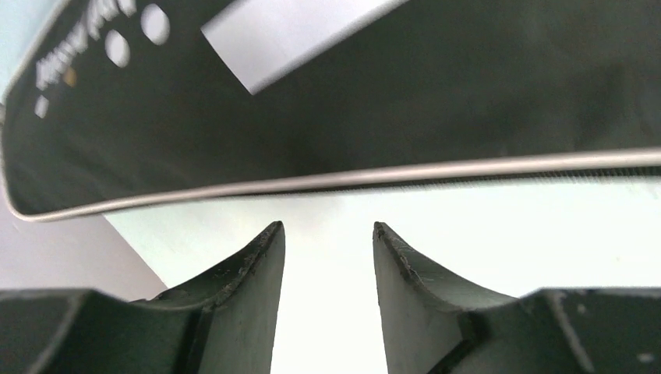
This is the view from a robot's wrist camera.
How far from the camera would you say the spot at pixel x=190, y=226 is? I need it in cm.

26 cm.

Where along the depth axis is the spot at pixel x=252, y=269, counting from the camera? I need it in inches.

4 in.

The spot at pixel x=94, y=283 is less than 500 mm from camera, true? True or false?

True.

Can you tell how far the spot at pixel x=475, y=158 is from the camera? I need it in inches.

4 in.

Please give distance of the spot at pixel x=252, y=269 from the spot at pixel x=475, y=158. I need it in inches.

3 in.

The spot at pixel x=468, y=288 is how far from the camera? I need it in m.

0.07 m.

